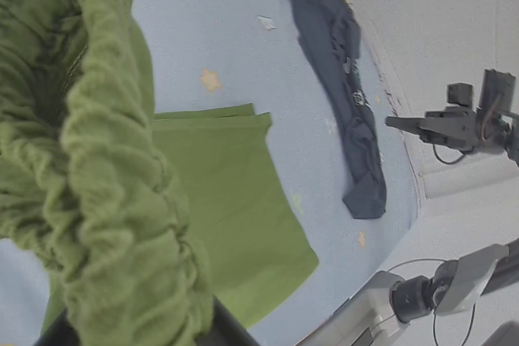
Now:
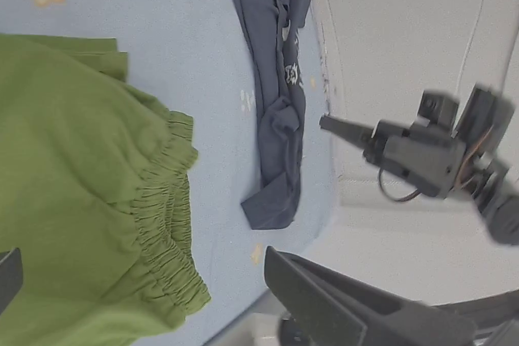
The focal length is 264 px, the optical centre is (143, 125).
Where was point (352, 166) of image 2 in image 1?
[424, 160]
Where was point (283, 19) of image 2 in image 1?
[343, 57]
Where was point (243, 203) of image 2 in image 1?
[343, 199]
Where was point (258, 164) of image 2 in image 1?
[348, 169]
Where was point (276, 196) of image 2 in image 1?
[366, 190]
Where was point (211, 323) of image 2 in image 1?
[338, 294]
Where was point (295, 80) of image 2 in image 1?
[362, 102]
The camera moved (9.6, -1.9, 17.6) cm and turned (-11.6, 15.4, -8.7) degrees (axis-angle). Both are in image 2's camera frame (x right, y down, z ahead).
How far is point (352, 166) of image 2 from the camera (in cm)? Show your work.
Same point in image 1: (424, 160)
Lens distortion: too large to triangulate
Depth ≈ 61.0 cm
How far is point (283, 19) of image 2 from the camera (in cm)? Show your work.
Same point in image 1: (343, 57)
Lens distortion: too large to triangulate
Depth ≈ 47.3 cm
